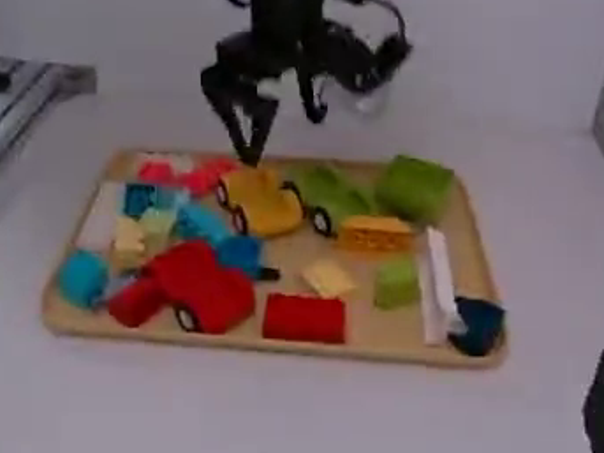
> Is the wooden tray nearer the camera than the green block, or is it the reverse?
wooden tray
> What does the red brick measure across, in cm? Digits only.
3.6
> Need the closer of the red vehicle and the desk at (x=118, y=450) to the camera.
desk
